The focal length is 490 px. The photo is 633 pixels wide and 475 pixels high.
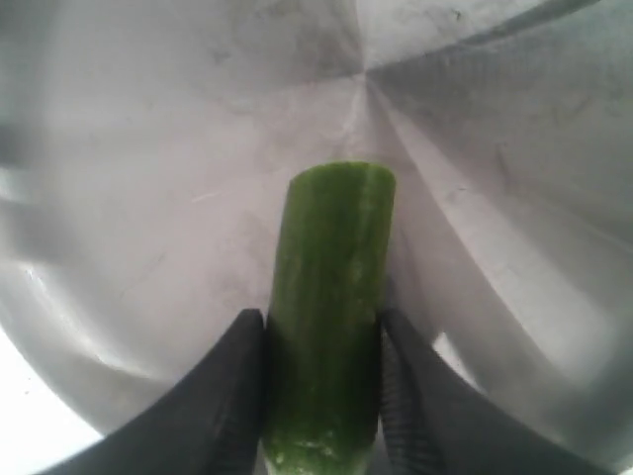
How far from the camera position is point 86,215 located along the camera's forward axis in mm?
164

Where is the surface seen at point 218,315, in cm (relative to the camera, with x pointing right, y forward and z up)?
(-3.0, 15.3, -3.1)

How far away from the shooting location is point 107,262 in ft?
0.529

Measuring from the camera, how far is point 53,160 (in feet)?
0.537

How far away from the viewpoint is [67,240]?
0.163 metres

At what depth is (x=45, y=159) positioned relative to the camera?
163 mm

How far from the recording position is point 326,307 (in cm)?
10.7

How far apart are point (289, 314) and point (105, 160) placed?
0.306 feet

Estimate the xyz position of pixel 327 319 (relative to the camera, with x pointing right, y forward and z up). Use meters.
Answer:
(0.003, 0.106, -0.023)

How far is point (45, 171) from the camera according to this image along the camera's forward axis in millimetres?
163

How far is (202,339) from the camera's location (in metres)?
0.154

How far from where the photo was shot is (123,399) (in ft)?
0.512

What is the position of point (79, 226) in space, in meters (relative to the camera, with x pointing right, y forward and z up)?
(-0.078, 0.163, -0.004)
